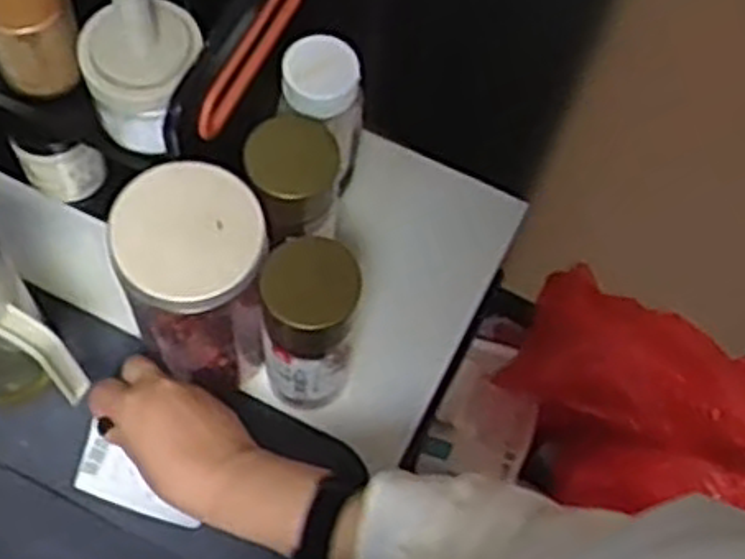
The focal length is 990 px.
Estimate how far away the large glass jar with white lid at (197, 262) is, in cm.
68.8
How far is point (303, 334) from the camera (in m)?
0.645
